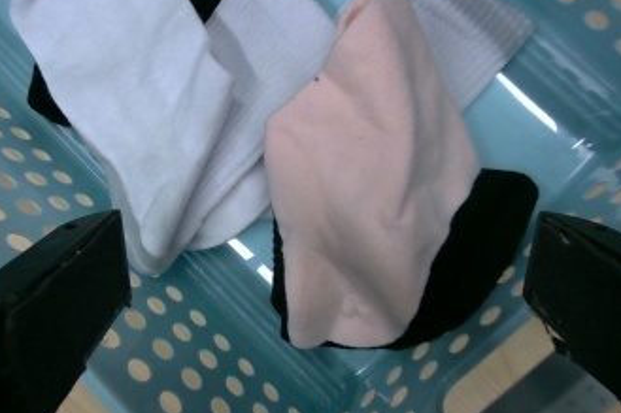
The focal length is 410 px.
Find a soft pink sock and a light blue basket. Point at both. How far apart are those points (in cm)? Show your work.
Soft pink sock: pixel (372, 166), depth ≈ 13.0 cm
Light blue basket: pixel (578, 119), depth ≈ 16.9 cm
Difference in the image plane ≈ 9.6 cm
Depth difference = 16.9 - 13.0 = 3.9 cm
Total distance = √(difference in the image plane² + depth difference²) = √(9.6² + 3.9²) = 10.4 cm
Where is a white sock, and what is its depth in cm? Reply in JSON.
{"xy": [108, 23], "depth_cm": 19.1}
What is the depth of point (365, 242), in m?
0.129
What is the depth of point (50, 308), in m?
0.063
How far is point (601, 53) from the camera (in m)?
0.158
